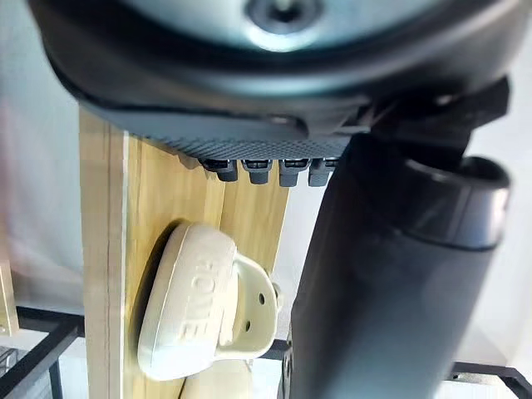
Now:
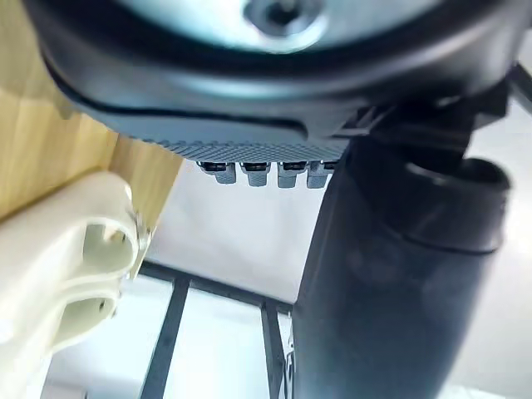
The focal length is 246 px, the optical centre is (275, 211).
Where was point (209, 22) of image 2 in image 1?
moved
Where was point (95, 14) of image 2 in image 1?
on the gripper
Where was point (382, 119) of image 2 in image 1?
on the gripper
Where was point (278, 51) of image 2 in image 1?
moved
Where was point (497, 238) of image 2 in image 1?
on the gripper
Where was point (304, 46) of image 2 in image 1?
moved
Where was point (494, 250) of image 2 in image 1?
on the gripper
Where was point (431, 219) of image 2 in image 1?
on the gripper
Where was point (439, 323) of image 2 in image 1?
moved
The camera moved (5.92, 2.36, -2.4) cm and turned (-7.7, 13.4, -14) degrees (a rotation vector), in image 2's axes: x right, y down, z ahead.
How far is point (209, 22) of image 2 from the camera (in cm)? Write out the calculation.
Match in image 1: it moved, so can't triangulate
Depth by eye ~ 3.7 cm
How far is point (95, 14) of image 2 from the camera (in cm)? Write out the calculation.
Match in image 1: it moves with the camera, so can't triangulate
Depth by eye ~ 3.6 cm
